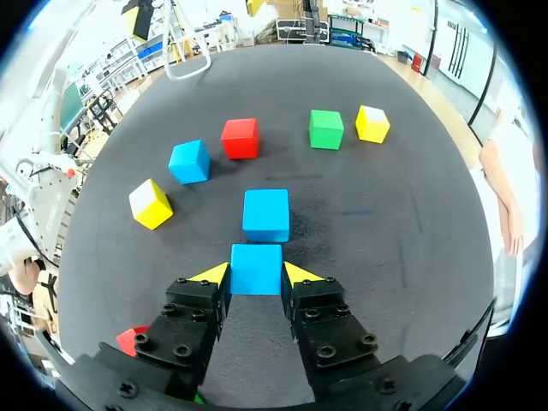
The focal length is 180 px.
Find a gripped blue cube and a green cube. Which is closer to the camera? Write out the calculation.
Gripped blue cube: pixel (255, 263), depth ≈ 9.5 cm
Green cube: pixel (326, 130), depth ≈ 15.4 cm
Depths: 9.5 < 15.4
Closer to the camera: gripped blue cube
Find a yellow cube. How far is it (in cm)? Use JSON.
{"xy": [151, 209], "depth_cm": 13.7}
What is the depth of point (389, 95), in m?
0.223
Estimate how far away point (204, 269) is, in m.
0.132
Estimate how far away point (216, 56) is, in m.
0.385
